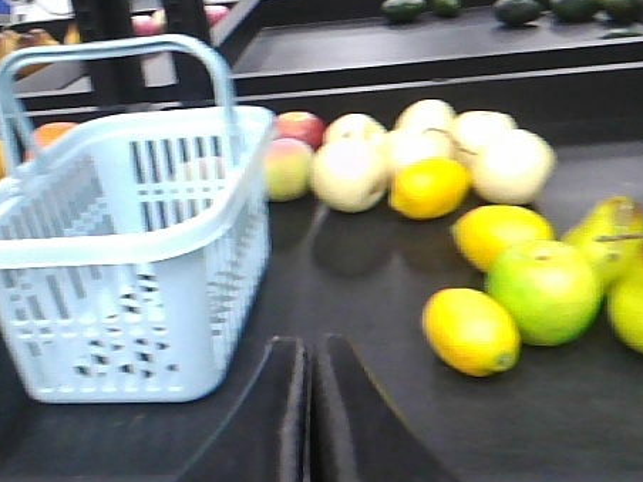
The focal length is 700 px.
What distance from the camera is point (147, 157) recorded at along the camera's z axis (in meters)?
0.697

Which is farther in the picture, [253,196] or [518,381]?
[253,196]

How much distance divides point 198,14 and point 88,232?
46.8 centimetres

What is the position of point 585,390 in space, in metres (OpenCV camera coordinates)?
(0.183, 0.104, 0.503)

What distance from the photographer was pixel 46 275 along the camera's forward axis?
1.533 ft

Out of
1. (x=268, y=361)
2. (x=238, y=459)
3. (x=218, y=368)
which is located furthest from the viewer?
(x=218, y=368)

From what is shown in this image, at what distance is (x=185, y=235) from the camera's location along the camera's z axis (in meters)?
0.443

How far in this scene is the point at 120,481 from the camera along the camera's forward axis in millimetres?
375

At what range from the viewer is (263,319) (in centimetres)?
62.2

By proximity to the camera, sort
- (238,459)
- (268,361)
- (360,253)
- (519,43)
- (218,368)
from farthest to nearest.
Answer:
(519,43)
(360,253)
(218,368)
(268,361)
(238,459)

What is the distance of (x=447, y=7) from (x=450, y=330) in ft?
4.206

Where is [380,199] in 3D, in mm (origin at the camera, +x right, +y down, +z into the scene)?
(68, -48, 815)

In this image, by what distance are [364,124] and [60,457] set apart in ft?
1.711

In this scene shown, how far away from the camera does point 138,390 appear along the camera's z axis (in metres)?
0.518

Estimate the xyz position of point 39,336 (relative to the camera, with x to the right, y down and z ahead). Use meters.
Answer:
(-0.201, 0.068, 0.502)

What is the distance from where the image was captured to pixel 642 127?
922mm

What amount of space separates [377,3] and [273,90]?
0.745 meters

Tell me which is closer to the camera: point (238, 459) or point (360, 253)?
point (238, 459)

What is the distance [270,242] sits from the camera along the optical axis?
753 millimetres

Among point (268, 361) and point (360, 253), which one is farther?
point (360, 253)

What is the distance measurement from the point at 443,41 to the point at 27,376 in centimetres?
113.4

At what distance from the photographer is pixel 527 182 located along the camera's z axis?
732mm

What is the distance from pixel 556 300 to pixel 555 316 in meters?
0.012
